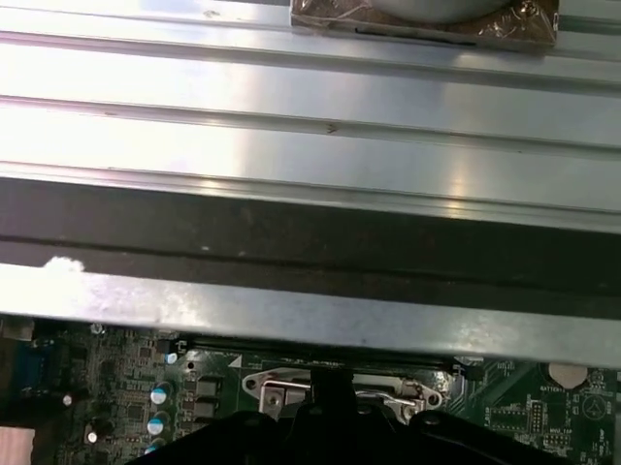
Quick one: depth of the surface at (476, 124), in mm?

231 mm.

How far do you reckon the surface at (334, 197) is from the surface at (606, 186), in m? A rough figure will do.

0.16 m.

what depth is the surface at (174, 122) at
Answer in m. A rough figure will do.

0.23 m.

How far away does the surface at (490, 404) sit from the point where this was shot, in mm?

197 mm.

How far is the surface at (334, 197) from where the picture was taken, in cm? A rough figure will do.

23 cm.

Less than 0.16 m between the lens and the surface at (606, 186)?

No.

